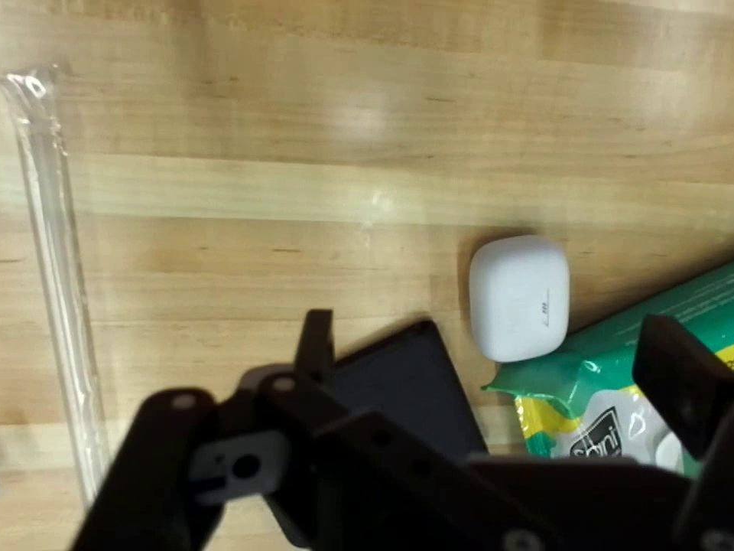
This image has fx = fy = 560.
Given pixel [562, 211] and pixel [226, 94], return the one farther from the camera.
Pixel [562, 211].
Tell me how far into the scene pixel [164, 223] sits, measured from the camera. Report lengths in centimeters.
Approx. 25.1 cm.
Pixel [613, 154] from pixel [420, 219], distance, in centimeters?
Approx. 10.2 cm.
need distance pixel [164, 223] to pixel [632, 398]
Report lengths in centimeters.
Approx. 23.4 cm.
